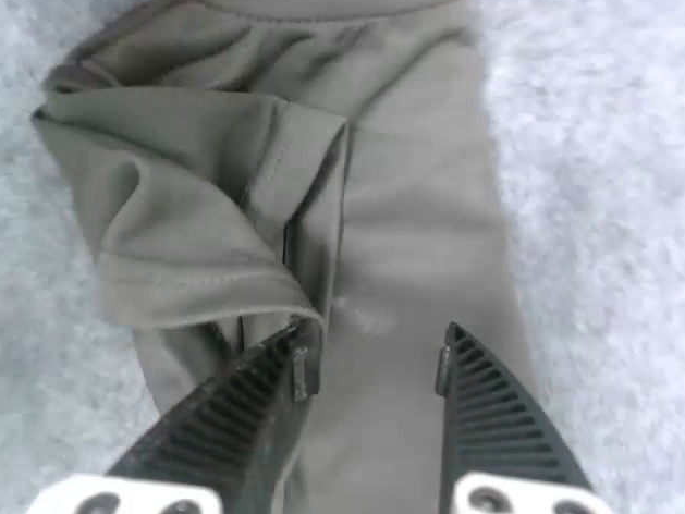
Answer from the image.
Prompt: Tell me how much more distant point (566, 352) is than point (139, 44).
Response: 0.069 metres

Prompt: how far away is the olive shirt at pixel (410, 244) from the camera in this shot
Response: 0.166 metres

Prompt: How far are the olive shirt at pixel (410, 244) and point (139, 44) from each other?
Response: 0.099 metres

